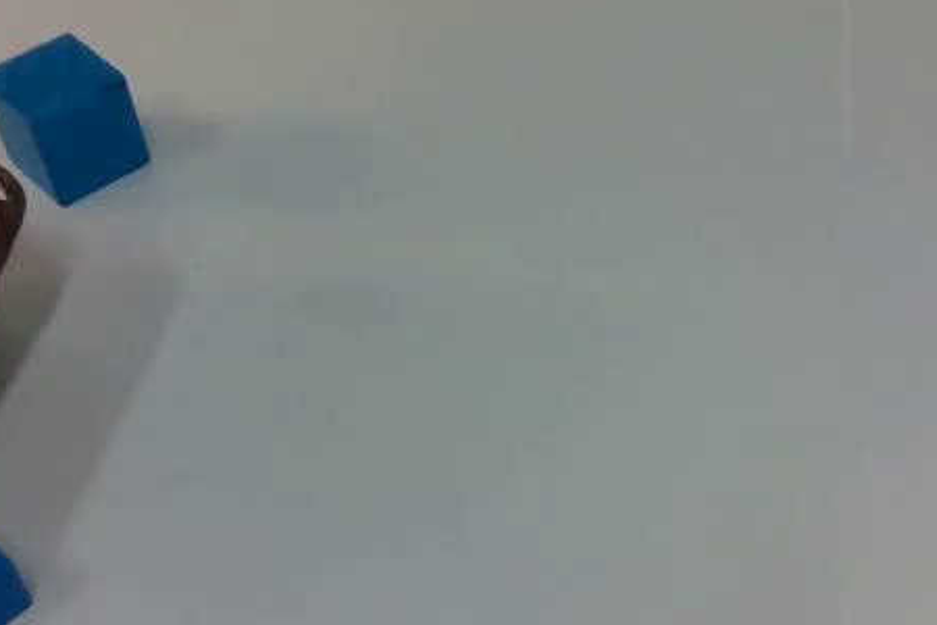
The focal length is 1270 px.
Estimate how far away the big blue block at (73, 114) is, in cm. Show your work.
Real size ≈ 6.6 cm
Edges: (5, 147), (127, 89)
Size in the image = sqrt((127 - 5)^2 + (147 - 89)^2) = 135 px
Distance from the camera = focal length * real size / size in the image = 1270 * 6.6 / 135 = 62.1 cm
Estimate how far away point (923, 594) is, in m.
0.46
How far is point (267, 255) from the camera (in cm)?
57.7
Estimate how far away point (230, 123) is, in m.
0.64
